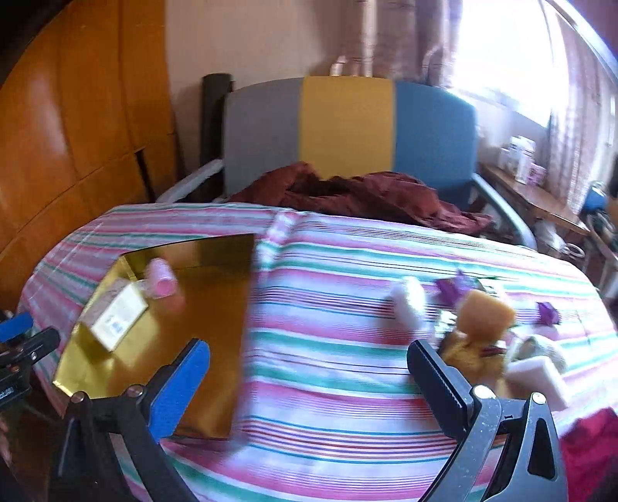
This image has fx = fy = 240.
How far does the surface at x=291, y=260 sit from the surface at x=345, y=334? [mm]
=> 156 millimetres or so.
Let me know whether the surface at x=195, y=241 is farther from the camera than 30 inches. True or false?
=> false
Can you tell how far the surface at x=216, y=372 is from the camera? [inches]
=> Depth: 9.4 inches.
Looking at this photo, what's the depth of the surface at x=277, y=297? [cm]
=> Roughly 32.1 centimetres.
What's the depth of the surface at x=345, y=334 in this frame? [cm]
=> Around 27.6 centimetres.
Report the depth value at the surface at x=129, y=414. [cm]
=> 4.9 centimetres or so.
